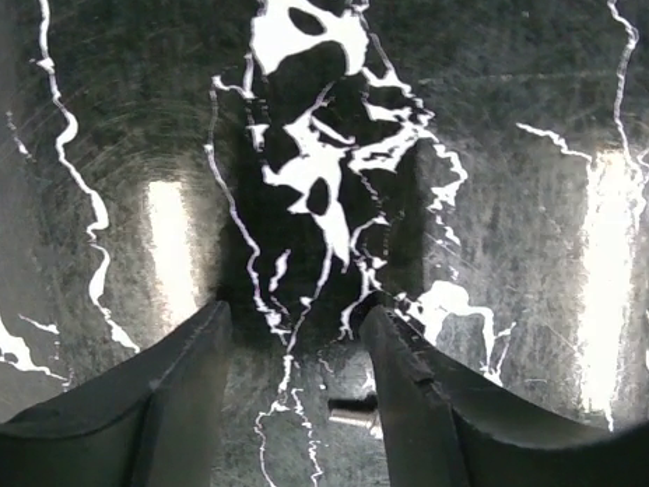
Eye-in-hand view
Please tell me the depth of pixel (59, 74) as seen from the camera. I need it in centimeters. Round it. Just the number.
13
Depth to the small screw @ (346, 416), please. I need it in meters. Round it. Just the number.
0.16
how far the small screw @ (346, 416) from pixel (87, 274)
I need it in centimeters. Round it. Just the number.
8
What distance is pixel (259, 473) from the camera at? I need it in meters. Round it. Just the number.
0.17
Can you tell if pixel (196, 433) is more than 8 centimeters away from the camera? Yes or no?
yes
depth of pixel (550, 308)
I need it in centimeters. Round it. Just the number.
15
